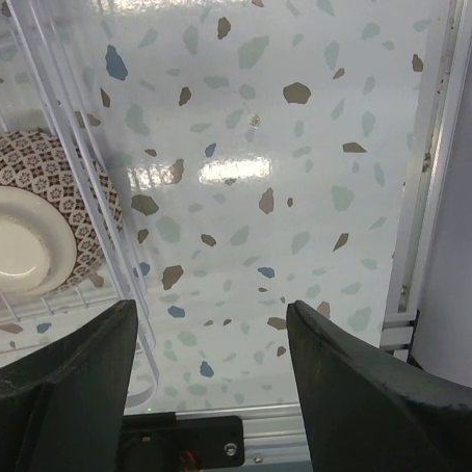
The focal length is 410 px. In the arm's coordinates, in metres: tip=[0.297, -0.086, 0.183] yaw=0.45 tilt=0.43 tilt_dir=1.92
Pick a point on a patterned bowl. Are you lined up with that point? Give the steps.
Patterned bowl: at (20, 229)
Going straight down, the gripper lands at: (202, 177)
Error right in the picture: about -0.104 m
Error up in the picture: about -0.006 m
Picture right, in the arm's axes = (cos(yaw), sin(yaw)) = (cos(0.45), sin(0.45)) = (0.900, 0.435)
Picture up, in the arm's axes = (-sin(yaw), cos(yaw)) = (-0.435, 0.900)
Move = error right * picture right + error up * picture up = -0.104 * (0.900, 0.435) + (-0.006) * (-0.435, 0.900) = (-0.091, -0.051) m
Goal = tip + move = (0.297, -0.086) + (-0.091, -0.051) = (0.206, -0.137) m
Distance to move = sqrt((-0.091)^2 + (-0.051)^2) = 0.104 m
Lined up (within 0.02 m)? 0.104 >= 0.02, so no
